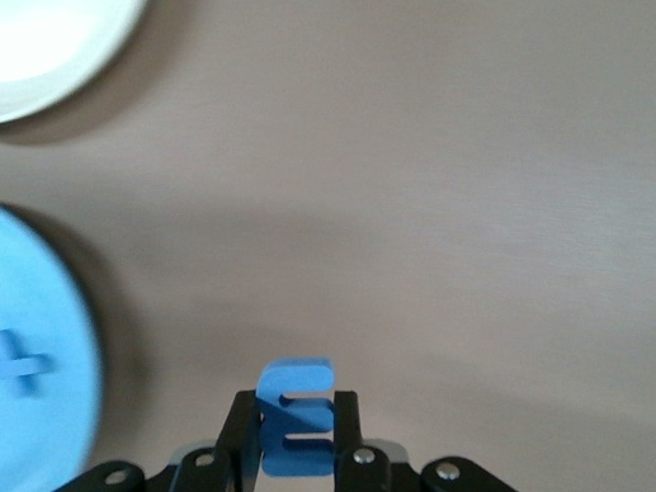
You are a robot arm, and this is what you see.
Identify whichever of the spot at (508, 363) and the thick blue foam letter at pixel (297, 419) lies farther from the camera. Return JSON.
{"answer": "spot at (508, 363)"}
